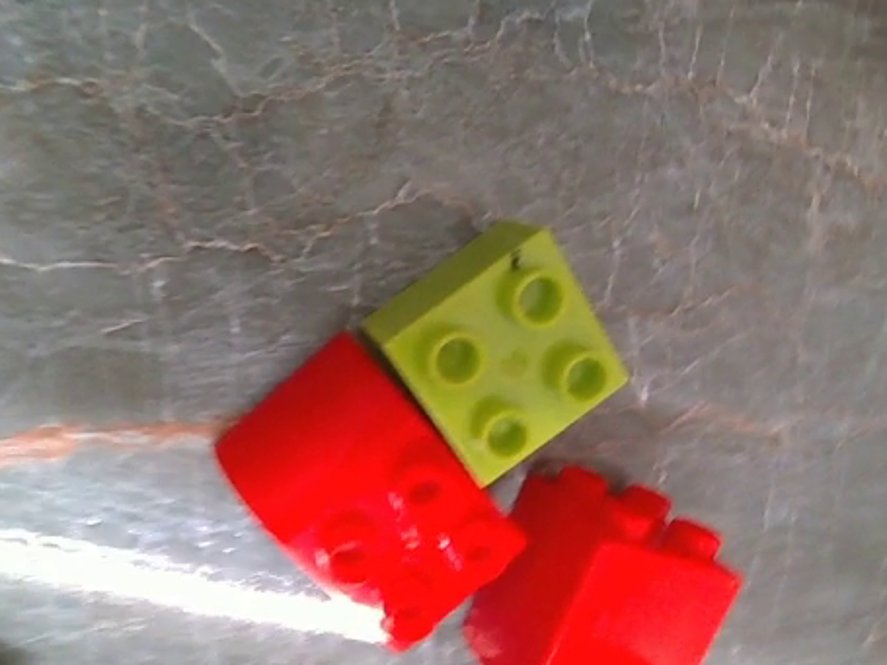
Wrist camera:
Which is nearer to bumping into the bottom border of the picture: the olive-green brick near (498, 352) or the red brick near (363, 486)?
=> The red brick.
Is pulling the red brick near (363, 486) to the left in the photo a way to move it away from the olive-green brick near (498, 352)?
=> Yes.
Which way should a wrist camera swing, left or right, to re-center its view from the olive-green brick near (498, 352) to the red brick near (363, 486)?
=> Left.
Suppose a haze effect is added that grows stronger toward the bottom of the picture; which of the olive-green brick near (498, 352) or the red brick near (363, 486) looks hazier?
=> The red brick.
